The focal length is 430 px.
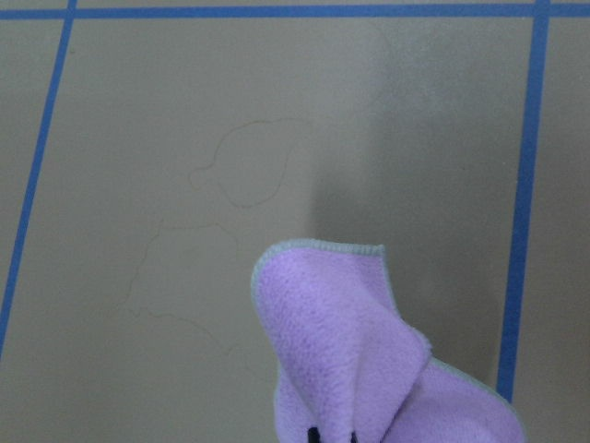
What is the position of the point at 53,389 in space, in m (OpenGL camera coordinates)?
(-0.202, -0.141, -0.354)

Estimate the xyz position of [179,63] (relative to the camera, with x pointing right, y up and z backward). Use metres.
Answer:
(-0.100, 0.134, -0.365)

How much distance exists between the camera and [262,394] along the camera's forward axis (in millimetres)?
312

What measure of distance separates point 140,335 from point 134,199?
0.365ft

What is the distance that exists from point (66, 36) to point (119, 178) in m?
0.155

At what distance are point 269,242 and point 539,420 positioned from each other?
21.3 centimetres

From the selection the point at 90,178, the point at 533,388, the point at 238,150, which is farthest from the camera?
the point at 90,178

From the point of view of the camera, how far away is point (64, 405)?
1.147ft

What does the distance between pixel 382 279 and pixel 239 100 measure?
0.203m

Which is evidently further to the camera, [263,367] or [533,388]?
[263,367]

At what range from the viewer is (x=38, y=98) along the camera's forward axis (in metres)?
0.397

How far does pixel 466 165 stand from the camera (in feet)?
0.976

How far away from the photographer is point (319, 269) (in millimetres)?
188

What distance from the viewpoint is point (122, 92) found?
376mm

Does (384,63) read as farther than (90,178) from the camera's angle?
No

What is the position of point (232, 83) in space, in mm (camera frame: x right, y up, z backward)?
(-52, 112, -350)

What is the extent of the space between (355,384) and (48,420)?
1.047ft

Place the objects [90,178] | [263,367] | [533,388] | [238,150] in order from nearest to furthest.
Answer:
1. [533,388]
2. [263,367]
3. [238,150]
4. [90,178]

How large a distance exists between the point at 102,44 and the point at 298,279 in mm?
328

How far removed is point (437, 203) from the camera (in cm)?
29.9

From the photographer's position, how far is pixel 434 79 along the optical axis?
31.1cm

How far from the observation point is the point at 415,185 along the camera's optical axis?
0.304 metres

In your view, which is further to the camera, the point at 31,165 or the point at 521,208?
the point at 31,165
